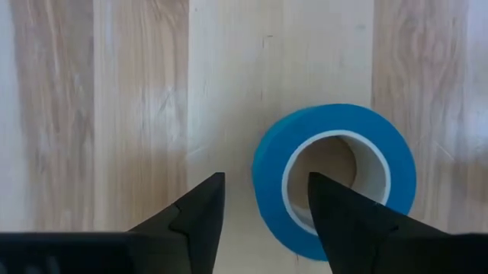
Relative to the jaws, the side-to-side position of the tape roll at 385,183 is 4 cm to the right.
